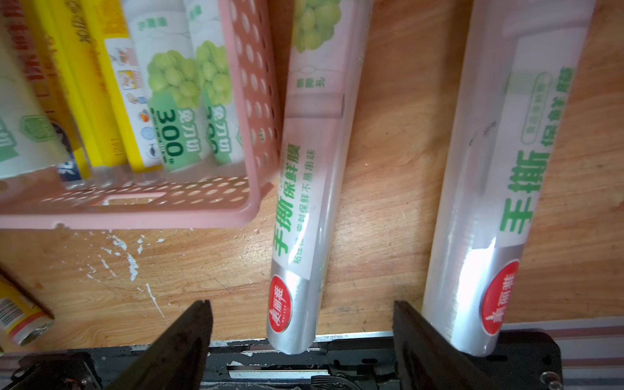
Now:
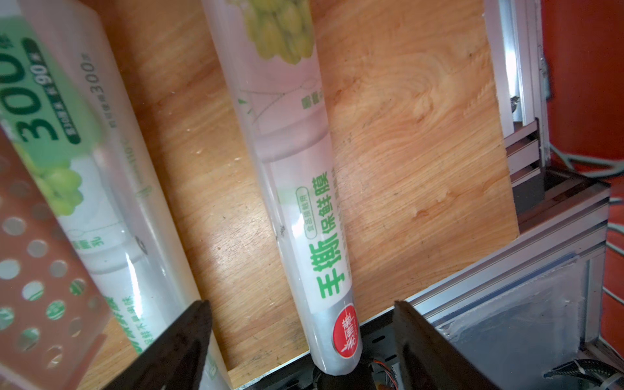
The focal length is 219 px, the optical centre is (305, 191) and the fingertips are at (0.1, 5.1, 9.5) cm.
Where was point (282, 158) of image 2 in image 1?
[538, 34]
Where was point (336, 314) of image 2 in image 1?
[504, 262]
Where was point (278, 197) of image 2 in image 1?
[507, 84]
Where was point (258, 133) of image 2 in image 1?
[522, 4]
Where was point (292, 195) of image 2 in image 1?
[530, 81]
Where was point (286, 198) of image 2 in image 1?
[518, 86]
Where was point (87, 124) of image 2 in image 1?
out of view
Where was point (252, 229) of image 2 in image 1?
[407, 156]
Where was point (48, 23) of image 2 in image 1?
out of view
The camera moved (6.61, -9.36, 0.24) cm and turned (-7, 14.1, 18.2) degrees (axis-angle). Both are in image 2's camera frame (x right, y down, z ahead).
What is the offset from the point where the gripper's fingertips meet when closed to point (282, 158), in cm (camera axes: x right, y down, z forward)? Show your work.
Match in image 1: (538, 34)
Lens distortion: small
With the camera's turn undone = (538, 34) rotated by (7, -14.1, -18.2) degrees = (408, -31)
Disparity in y = -31 - 158 = -189 px
Pixels from centre = -31 - 191 = -222 px
Depth = (focal length * move down - pixels from centre * move ahead) / disparity = (219 * (-9.36) - (-222) * 0.24) / (-189) = (-2049.84 - (-53.28)) / (-189) = -1996.56 / (-189) = 10.6 cm
Right of the camera = (x - centre x) * depth / focal length = (282 - 305) * 10.6 / 219 = -1.1 cm
Down from the camera = (y - centre y) * depth / focal length = (158 - 191) * 10.6 / 219 = -1.6 cm
From the fingertips = (right, down, depth) - fingertips = (-1.1, -1.6, 10.6) - (0.1, 5.1, 9.5) = (-1.2, -6.7, 1.1) cm
If I closed now, would that point be between the fingertips? no
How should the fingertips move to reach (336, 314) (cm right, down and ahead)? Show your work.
Match in image 1: (504, 262)
Lens distortion: small
With the camera's turn undone = (504, 262) rotated by (7, -14.1, -18.2) degrees = (427, 179)
Disparity in y = 179 - 314 = -135 px
Pixels from centre = 179 - 191 = -12 px
Depth = (focal length * move down - pixels from centre * move ahead) / disparity = (219 * (-9.36) - (-12) * 0.24) / (-135) = (-2049.84 - (-2.88)) / (-135) = -2046.96 / (-135) = 15.2 cm
Right of the camera: about 2.1 cm
Down from the camera: about 8.0 cm
From the fingertips = (right, down, depth) - fingertips = (2.1, 8.0, 15.2) - (0.1, 5.1, 9.5) = (2.0, 2.9, 5.7) cm
If I closed now, would that point be between the fingertips? no
